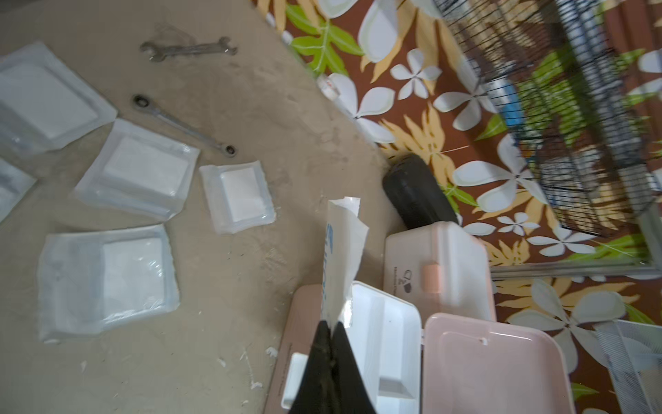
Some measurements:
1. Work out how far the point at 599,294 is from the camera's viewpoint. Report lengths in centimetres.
~63.3 centimetres
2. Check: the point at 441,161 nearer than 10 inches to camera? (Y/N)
N
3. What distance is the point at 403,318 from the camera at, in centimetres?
~35.2 centimetres
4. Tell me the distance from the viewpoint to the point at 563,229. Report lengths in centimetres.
~62.8 centimetres
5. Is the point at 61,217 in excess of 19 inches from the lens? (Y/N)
N
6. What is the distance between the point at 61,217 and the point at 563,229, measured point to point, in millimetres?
~996 millimetres
